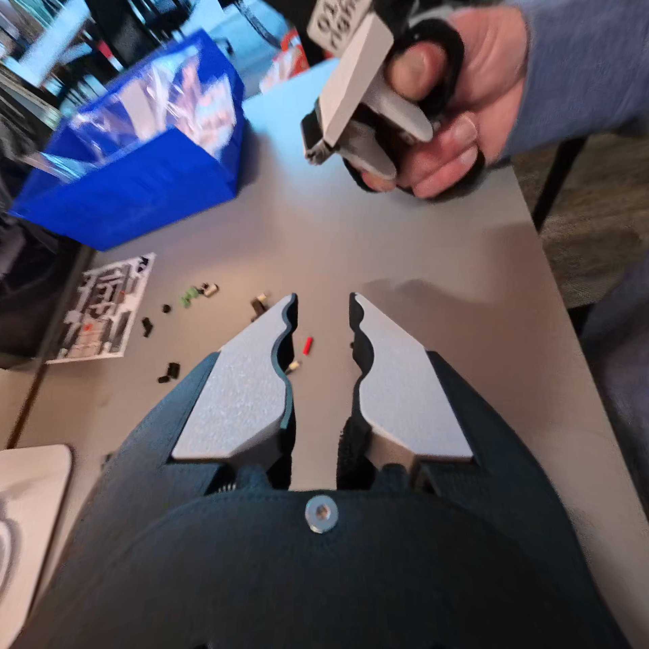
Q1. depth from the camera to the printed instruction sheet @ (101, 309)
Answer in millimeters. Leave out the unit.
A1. 382

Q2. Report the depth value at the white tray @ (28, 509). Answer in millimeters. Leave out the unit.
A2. 284

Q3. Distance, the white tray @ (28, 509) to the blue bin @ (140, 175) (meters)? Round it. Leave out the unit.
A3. 0.38

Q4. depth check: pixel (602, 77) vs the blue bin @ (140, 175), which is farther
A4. blue bin @ (140, 175)

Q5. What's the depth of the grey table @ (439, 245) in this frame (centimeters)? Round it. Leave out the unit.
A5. 23

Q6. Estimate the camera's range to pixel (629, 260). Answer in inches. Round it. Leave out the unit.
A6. 32

